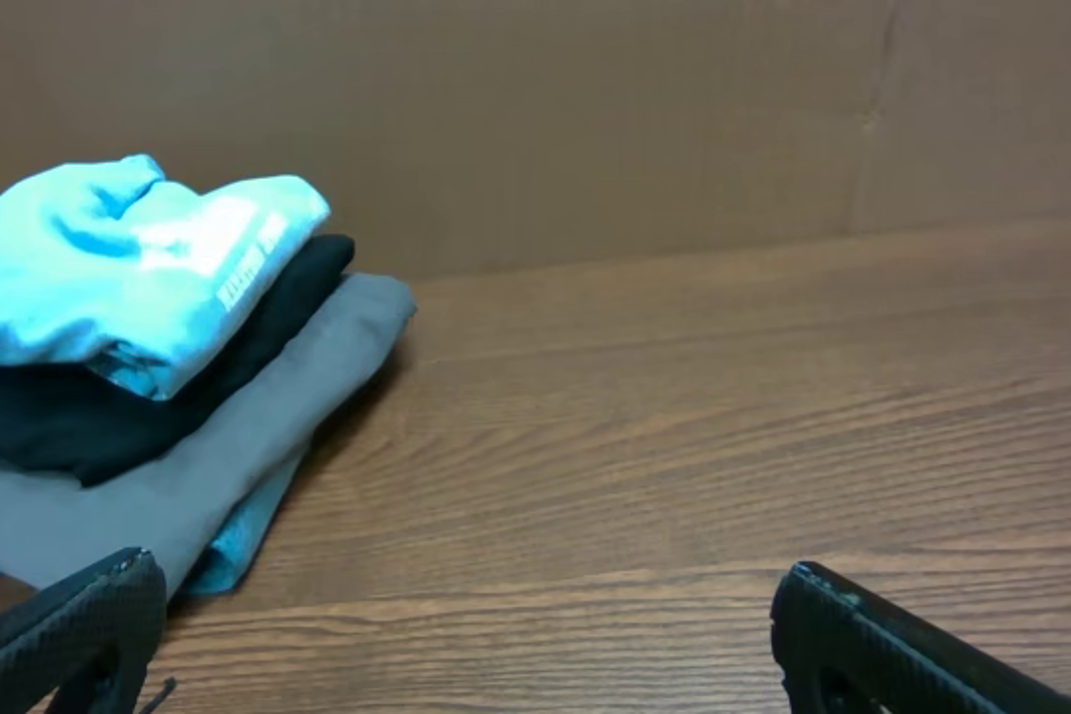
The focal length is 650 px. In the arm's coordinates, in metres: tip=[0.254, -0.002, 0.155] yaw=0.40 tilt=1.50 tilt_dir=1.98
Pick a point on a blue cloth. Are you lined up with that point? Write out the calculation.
Blue cloth: pixel (108, 270)
Where the gripper would land if lowered straight down: below the picture
Gap right in the picture ≈ -0.189 m
Gap up in the picture ≈ 0.236 m
Picture right, in the arm's axes = (cos(yaw), sin(yaw)) = (cos(0.40), sin(0.40)) = (0.921, 0.389)
Picture up, in the arm's axes = (-sin(yaw), cos(yaw)) = (-0.389, 0.921)
Move = gap right · picture right + gap up · picture up = -0.189 · (0.921, 0.389) + 0.236 · (-0.389, 0.921) = (-0.266, 0.144) m
Target = tip + move = (0.254, -0.002) + (-0.266, 0.144) = (-0.012, 0.142) m
Length of the move = √((-0.266)² + 0.144²) = 0.302 m
Lined up (within 0.02 m)? 0.302 ≥ 0.02, so no
